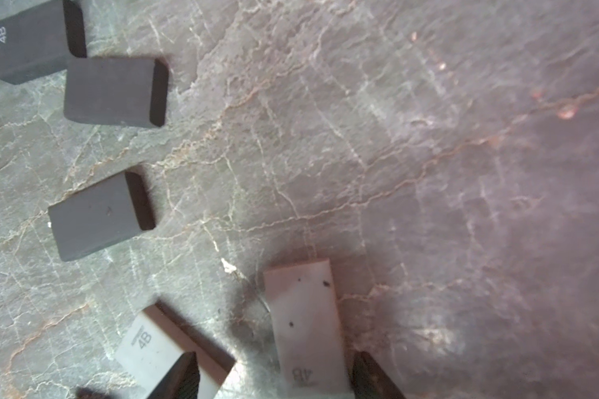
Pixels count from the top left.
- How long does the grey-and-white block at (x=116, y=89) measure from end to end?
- 46 millimetres
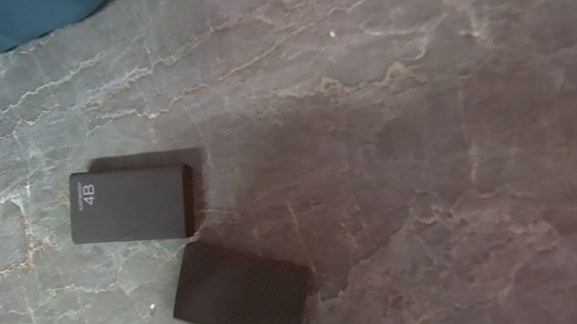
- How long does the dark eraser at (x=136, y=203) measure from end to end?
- 46 millimetres
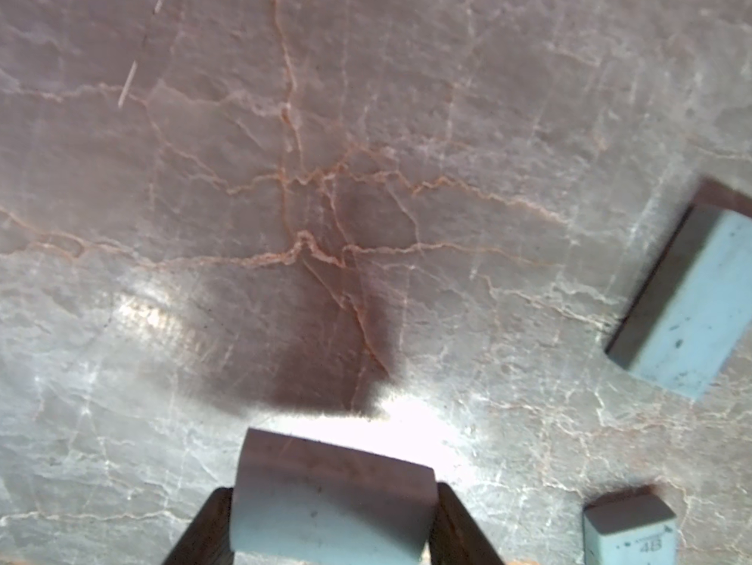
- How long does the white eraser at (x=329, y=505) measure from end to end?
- 43 millimetres
